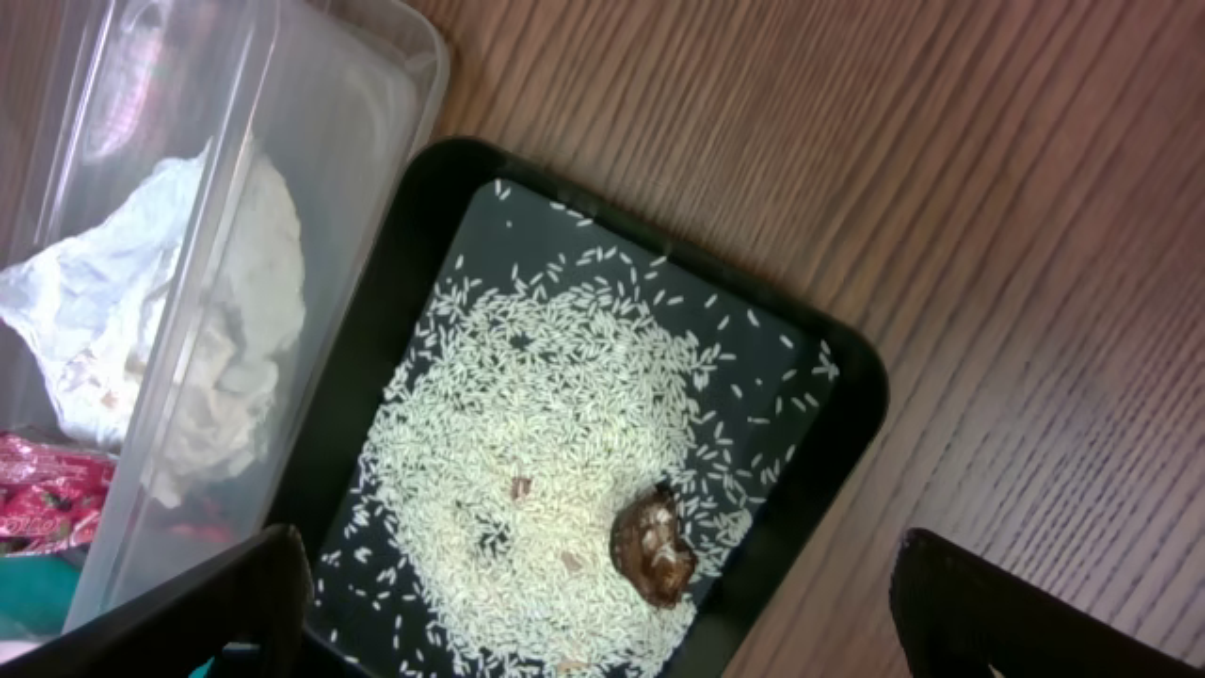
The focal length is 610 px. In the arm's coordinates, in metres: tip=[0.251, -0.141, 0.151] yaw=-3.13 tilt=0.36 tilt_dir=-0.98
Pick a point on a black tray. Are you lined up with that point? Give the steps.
Black tray: at (462, 168)
Going straight down, the gripper lands at: (677, 373)
Error right in the picture ≈ -0.085 m
Error up in the picture ≈ 0.081 m
Picture right, in the arm's axes = (cos(yaw), sin(yaw)) = (cos(-3.13), sin(-3.13)) = (-1.000, -0.012)
Picture up, in the arm's axes = (-sin(yaw), cos(yaw)) = (0.012, -1.000)
Move = error right × picture right + error up × picture up = -0.085 × (-1.000, -0.012) + 0.081 × (0.012, -1.000) = (0.086, -0.080) m
Target = tip + move = (0.251, -0.141) + (0.086, -0.080) = (0.337, -0.221) m
Length of the move = √(0.086² + (-0.080)²) = 0.117 m
Lined up (within 0.02 m)? 0.117 ≥ 0.02, so no
